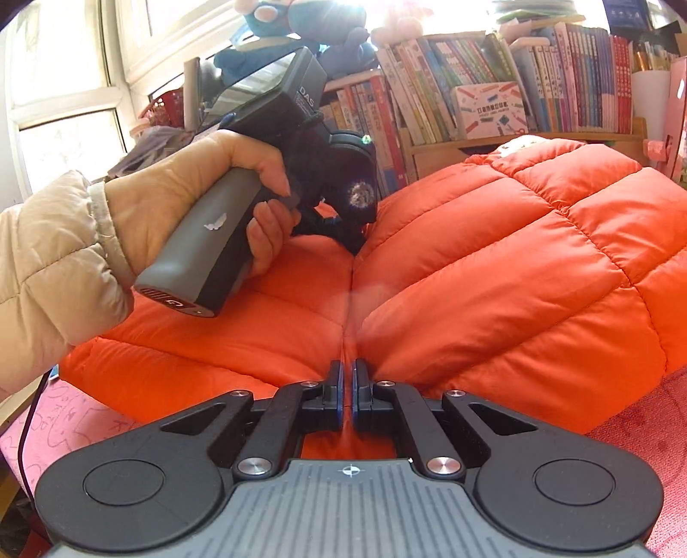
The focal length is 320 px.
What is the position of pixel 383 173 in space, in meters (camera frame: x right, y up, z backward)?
(0.057, 0.217, -0.544)

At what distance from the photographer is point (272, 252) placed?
0.568ft

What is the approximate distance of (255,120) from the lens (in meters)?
0.15

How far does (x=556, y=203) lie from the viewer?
139mm

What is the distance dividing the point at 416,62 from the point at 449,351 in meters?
0.56

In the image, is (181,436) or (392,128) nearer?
(181,436)

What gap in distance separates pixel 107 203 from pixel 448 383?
17.3cm

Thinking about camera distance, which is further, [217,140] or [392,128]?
[392,128]

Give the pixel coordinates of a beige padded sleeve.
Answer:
[47,274]

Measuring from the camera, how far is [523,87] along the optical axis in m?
0.42

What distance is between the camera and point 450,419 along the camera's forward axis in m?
0.08

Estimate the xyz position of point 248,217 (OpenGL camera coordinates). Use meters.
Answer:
(-0.052, 0.039, -0.154)

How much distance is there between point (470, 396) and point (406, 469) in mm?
40

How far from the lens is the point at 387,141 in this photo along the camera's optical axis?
50.8 cm

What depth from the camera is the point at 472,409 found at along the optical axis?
3.17 inches

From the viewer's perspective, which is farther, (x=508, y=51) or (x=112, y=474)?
(x=508, y=51)

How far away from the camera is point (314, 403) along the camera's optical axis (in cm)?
9.4

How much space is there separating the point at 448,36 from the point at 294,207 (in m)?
0.52
